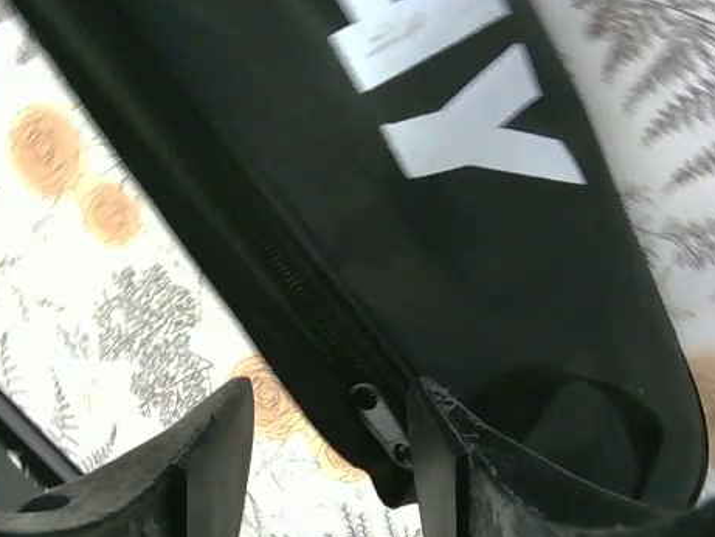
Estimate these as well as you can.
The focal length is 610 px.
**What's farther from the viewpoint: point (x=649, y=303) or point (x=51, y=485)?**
point (x=51, y=485)

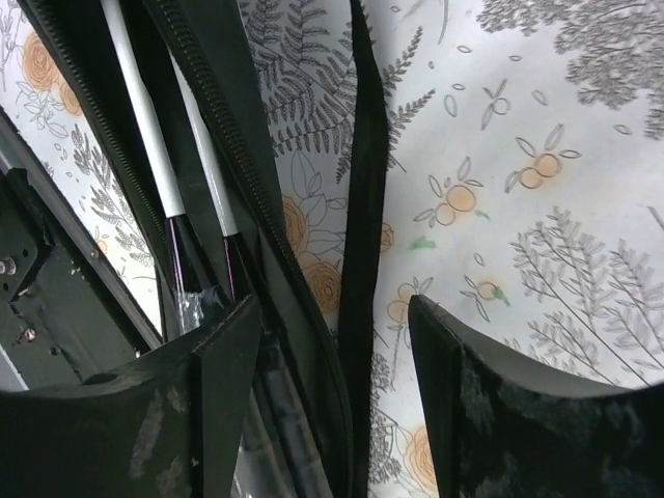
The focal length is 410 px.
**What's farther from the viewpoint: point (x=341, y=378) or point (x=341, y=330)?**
point (x=341, y=330)

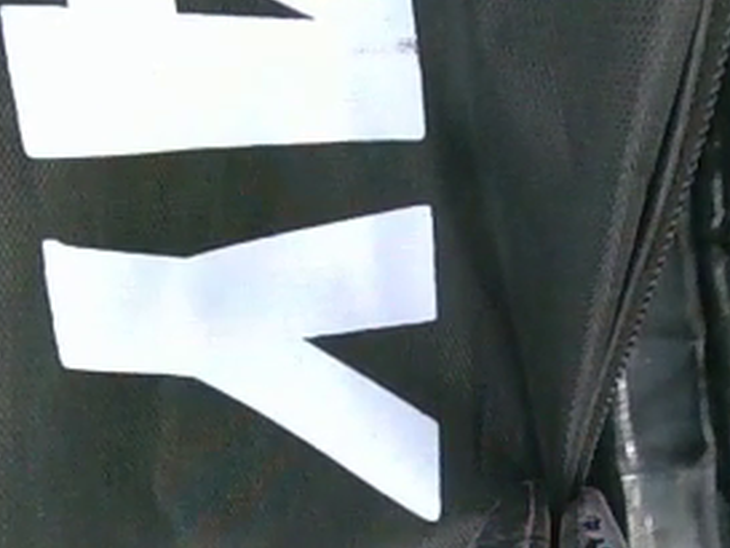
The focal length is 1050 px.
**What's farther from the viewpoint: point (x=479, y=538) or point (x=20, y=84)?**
point (x=20, y=84)

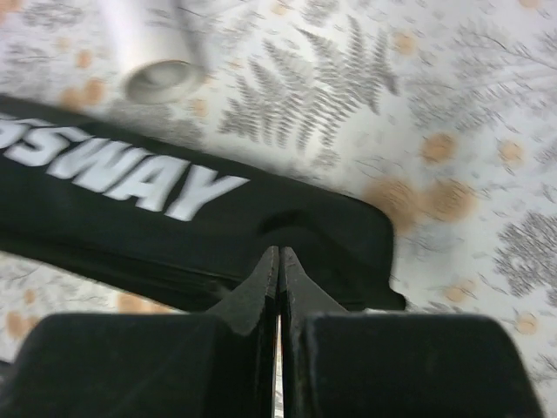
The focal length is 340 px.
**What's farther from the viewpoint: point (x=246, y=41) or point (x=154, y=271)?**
point (x=246, y=41)

